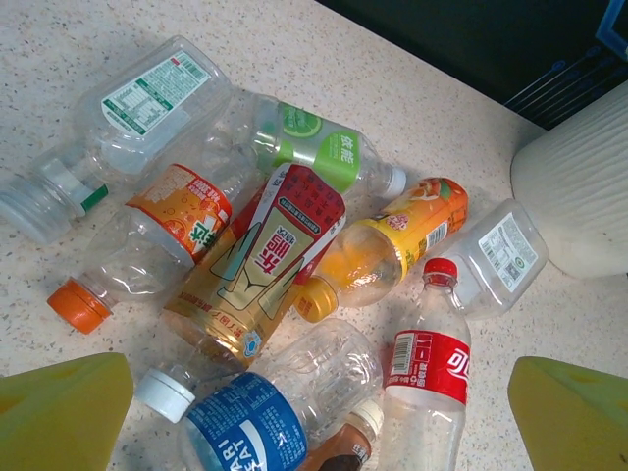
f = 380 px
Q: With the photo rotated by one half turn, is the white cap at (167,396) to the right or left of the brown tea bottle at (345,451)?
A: right
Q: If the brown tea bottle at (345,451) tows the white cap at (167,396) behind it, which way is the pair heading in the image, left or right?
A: right
